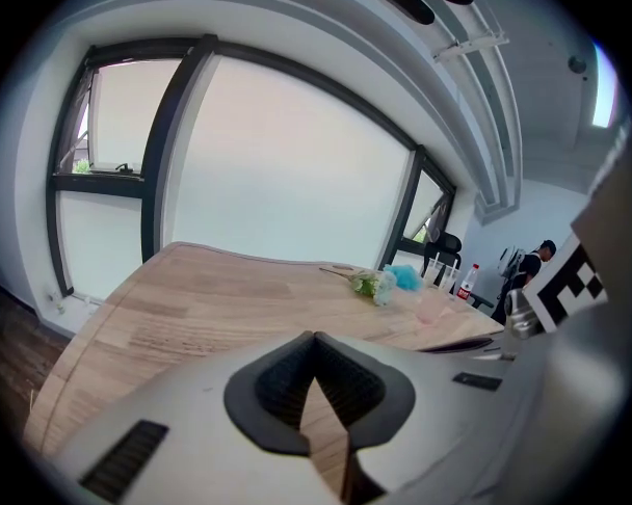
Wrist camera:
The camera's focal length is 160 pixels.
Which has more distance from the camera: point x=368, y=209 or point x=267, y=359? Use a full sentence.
When point x=267, y=359 and point x=368, y=209 are compared by camera distance, the farther is point x=368, y=209.

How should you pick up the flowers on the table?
Gently, by the stem.

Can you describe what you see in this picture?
My gripper is over a wooden table with flowers and a few other items on it, in a white room with large dark-framed windows and a person in the background.

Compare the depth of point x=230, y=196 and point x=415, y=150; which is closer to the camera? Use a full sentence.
Measured from the camera, the closer of point x=230, y=196 and point x=415, y=150 is point x=230, y=196.

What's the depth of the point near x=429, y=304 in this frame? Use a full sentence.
In this image, the depth of the point near x=429, y=304 is roughly 39.4 centimetres.

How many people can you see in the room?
One person.

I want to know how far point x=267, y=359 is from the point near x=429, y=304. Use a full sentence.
Point x=267, y=359 and the point near x=429, y=304 sit about 49.5 centimetres from each other.

